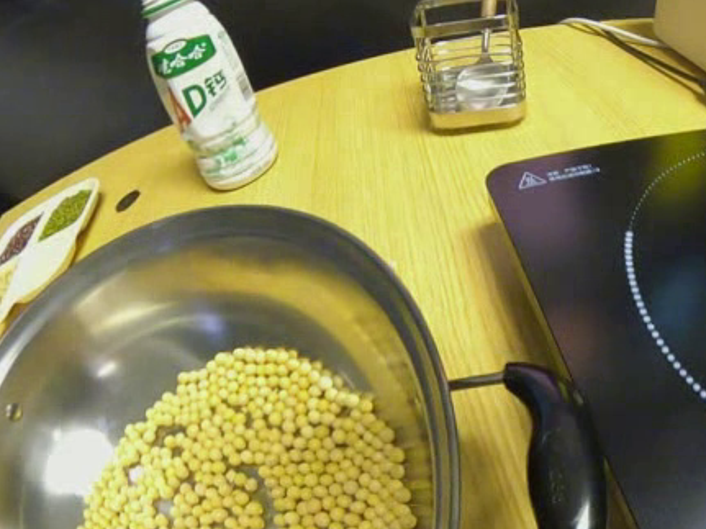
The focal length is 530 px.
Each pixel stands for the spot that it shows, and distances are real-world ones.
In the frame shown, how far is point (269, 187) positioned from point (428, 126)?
0.13 m

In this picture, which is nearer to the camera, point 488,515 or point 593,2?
point 488,515

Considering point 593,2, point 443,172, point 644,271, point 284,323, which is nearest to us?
point 644,271

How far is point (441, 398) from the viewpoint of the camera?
0.476 feet

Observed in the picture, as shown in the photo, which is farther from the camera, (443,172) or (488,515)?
(443,172)

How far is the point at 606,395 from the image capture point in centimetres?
14.4

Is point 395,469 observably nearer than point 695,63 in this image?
Yes

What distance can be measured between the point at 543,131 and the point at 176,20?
0.952 ft

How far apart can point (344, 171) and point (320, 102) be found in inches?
6.22

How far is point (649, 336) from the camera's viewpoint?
15.3 cm

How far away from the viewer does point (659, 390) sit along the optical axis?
138mm

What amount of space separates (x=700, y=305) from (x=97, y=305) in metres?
0.29

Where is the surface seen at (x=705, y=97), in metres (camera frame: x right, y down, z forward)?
(0.275, -0.177, 0.351)

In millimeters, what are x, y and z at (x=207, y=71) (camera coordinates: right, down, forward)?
(-117, -157, 350)

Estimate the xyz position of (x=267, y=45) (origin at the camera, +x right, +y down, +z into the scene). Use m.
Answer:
(-0.132, -0.314, 0.617)

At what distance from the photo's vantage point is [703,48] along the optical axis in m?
0.35

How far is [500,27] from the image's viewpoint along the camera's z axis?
1.066 feet

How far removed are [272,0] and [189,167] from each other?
0.901 feet

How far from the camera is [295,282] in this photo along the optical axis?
238 mm

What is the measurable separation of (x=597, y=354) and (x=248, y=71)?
0.62 meters

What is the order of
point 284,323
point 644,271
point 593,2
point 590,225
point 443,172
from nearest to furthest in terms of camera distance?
point 644,271 < point 590,225 < point 284,323 < point 443,172 < point 593,2

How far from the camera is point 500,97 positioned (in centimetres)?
35.5

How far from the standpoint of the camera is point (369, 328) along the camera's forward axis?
209 millimetres
